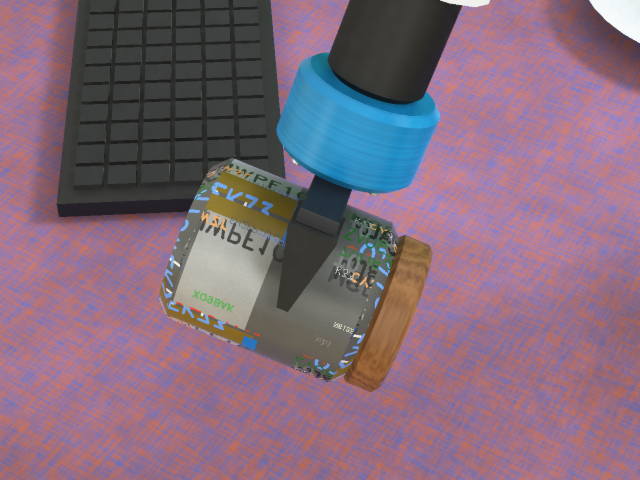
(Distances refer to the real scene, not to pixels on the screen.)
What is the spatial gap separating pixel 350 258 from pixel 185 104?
295 millimetres

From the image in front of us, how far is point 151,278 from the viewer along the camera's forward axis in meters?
0.677

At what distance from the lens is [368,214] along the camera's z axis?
51.7 centimetres

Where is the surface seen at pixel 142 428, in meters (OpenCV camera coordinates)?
(-0.086, 0.092, 0.606)

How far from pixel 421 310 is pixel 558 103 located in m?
0.202

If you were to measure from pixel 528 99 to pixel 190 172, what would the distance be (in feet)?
0.746

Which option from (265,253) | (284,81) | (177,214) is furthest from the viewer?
(284,81)

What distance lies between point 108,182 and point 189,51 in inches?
5.14

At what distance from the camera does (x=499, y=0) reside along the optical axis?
87.1 centimetres

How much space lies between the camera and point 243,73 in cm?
78.0

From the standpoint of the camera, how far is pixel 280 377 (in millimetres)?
629

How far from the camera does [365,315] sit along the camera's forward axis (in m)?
0.491

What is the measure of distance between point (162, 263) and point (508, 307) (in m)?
0.190

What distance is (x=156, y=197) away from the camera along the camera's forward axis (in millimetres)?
704

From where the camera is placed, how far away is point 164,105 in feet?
2.481

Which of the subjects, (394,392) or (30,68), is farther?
(30,68)

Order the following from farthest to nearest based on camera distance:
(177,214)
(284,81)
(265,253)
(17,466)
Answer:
(284,81), (177,214), (17,466), (265,253)

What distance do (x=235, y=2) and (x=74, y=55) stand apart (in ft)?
0.378

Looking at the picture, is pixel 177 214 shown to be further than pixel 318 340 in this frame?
Yes

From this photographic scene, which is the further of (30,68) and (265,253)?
(30,68)

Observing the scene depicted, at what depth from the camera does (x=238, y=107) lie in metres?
0.756

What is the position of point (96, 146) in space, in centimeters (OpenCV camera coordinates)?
(-13.1, -5.5, 72.8)

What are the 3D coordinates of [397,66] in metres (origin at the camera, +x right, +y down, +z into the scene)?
(0.029, -0.064, 0.460)
